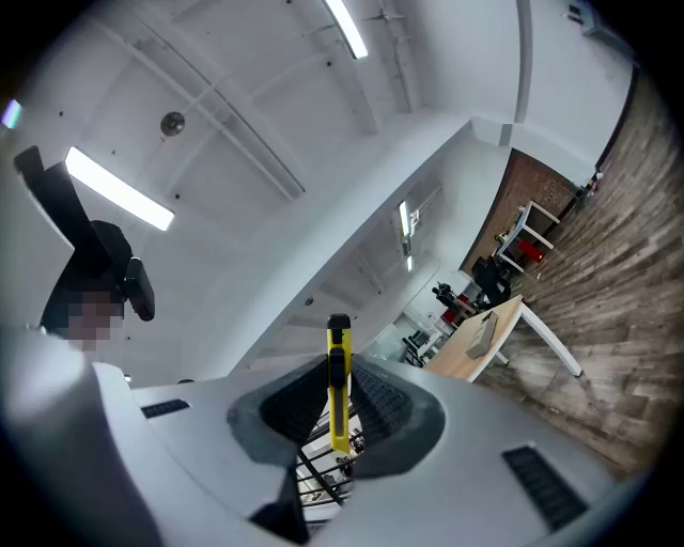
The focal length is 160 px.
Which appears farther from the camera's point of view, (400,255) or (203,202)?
(400,255)

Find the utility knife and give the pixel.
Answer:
(338, 388)

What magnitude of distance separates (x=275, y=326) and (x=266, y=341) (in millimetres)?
263

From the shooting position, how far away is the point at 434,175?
3276mm

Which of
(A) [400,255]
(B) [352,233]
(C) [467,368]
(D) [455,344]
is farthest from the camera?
(A) [400,255]

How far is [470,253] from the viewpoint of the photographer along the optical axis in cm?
442.0

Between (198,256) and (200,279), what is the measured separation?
16.30 inches

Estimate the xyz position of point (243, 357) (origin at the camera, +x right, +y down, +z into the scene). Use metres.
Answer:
(-1.149, 0.947, 1.607)

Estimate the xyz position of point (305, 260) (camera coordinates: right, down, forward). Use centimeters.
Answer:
(-38.6, -16.8, 167.7)

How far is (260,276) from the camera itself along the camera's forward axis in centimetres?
194.0

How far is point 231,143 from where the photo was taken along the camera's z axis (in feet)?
4.34

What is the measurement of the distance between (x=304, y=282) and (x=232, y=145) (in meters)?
1.81

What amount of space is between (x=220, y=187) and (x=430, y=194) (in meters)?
4.11

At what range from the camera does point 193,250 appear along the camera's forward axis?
182.6 cm

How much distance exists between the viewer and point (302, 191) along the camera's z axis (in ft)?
7.13

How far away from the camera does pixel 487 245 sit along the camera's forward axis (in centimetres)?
353.2

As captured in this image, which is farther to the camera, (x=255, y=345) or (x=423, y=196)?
(x=423, y=196)

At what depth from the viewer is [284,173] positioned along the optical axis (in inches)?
73.40
